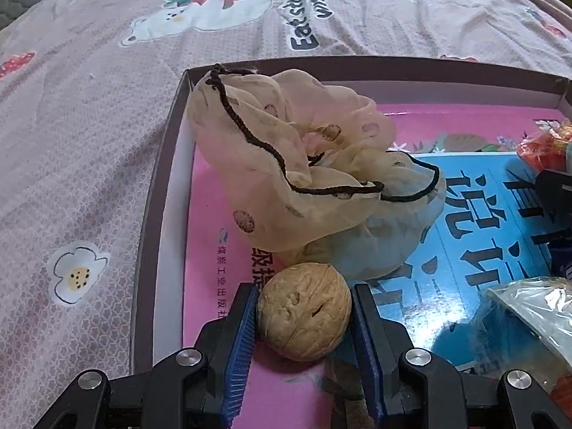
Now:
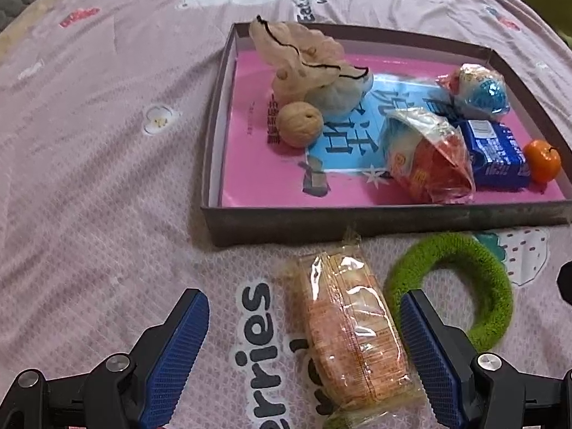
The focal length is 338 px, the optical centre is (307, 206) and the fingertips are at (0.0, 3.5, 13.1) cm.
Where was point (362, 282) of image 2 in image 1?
out of view
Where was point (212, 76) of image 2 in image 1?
[149, 182]
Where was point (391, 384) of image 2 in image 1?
out of view
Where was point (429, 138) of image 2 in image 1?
out of view
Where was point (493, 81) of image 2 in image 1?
out of view
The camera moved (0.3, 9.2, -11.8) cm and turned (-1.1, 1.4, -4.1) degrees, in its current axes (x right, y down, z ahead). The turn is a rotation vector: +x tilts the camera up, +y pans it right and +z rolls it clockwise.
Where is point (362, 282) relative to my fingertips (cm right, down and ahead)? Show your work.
In image 1: out of view, so can't triangulate
Depth: about 16.0 cm
Right of the camera = (x - centre x) * depth / focal length = (362 - 307) * 16.0 / 338 = 2.6 cm
Down from the camera = (y - centre y) * depth / focal length = (282 - 206) * 16.0 / 338 = 3.6 cm
From the fingertips = (right, down, depth) - fingertips = (2.6, 3.6, 16.0) - (0.0, 3.5, 13.1) = (2.6, 0.1, 2.9) cm
Between the fingers? no
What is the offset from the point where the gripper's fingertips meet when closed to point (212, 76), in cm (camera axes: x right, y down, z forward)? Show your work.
In image 1: (149, 182)
Lens distortion: too large to triangulate
Depth: about 28.1 cm
Right of the camera: about -8.5 cm
Down from the camera: about -11.7 cm
From the fingertips = (right, down, depth) - fingertips = (-8.5, -11.7, 28.1) - (0.0, 3.5, 13.1) = (-8.5, -15.2, 15.0) cm
Between the fingers? no
